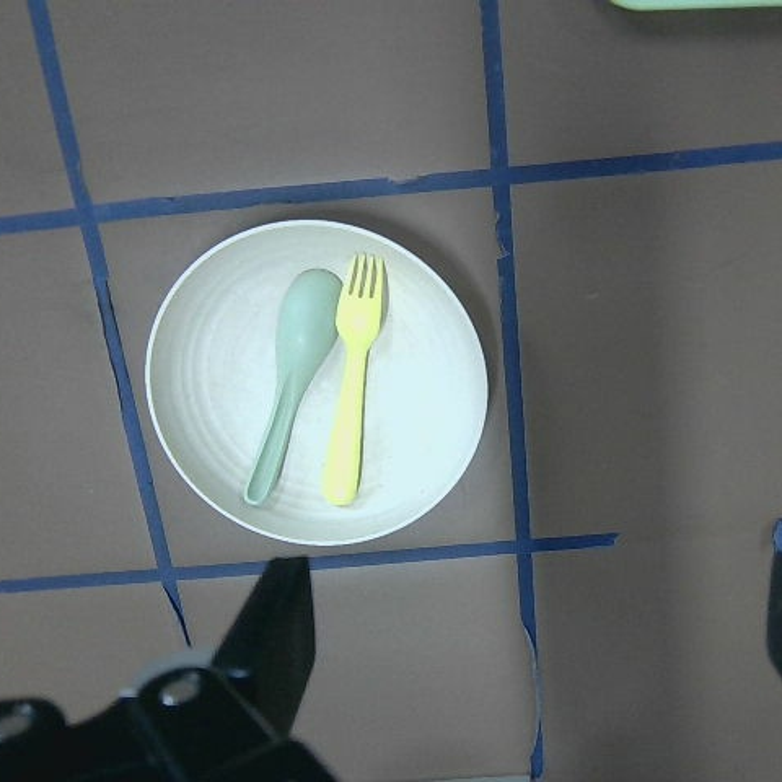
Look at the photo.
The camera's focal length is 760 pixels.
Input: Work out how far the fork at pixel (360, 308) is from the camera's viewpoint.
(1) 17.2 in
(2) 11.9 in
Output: 1
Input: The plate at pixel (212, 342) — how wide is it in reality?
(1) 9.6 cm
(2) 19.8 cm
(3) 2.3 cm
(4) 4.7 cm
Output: 2
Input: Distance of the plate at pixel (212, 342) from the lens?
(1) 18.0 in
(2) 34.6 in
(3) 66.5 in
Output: 1
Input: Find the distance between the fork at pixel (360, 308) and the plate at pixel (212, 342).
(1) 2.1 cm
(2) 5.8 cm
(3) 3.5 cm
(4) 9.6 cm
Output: 4
